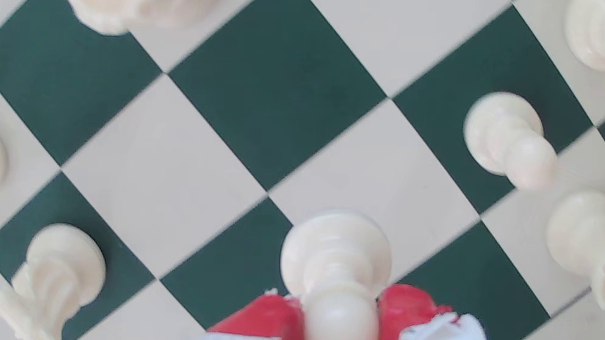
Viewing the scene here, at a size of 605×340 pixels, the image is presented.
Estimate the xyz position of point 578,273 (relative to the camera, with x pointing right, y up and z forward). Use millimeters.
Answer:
(68, -26, 173)

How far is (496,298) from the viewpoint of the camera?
0.607ft

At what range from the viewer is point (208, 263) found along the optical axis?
184mm

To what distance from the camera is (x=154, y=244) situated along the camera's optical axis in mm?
183

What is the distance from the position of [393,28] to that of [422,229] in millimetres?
49

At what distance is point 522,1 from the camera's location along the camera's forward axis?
0.163m

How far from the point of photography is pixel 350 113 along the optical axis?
17.2 cm

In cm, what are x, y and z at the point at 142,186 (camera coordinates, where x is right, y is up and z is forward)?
(-3.9, -0.4, 17.8)

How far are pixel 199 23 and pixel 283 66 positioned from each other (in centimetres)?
2.2

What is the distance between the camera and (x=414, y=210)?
0.584ft

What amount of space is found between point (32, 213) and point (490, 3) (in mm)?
124

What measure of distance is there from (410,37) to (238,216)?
0.059 metres

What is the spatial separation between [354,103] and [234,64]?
0.029m

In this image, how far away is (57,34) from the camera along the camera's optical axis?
0.168 meters

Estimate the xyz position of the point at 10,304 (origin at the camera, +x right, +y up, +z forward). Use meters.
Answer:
(-0.064, -0.030, 0.151)

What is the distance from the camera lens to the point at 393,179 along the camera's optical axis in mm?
176

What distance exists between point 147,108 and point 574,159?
10.4 cm

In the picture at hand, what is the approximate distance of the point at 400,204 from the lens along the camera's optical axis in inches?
7.00
